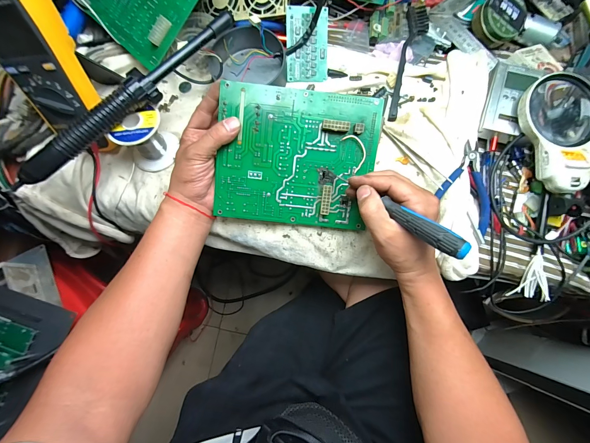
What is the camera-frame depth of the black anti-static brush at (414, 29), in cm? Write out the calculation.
Edges: (416, 6), (395, 120)
Real size across the view ≈ 16.6 cm
Size in the image = √((416 - 395)² + (120 - 6)²) = 116 px
Focal length ≈ 270 px
Distance = focal length · real size / size in the image = 270 · 16.6 / 116 = 38.6 cm
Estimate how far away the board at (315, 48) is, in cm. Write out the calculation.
Edges: (306, 6), (306, 82)
Real size across the view ≈ 11.0 cm
Size in the image = 82 - 6 = 76 px
Distance = focal length · real size / size in the image = 270 · 11.0 / 76 = 39.1 cm
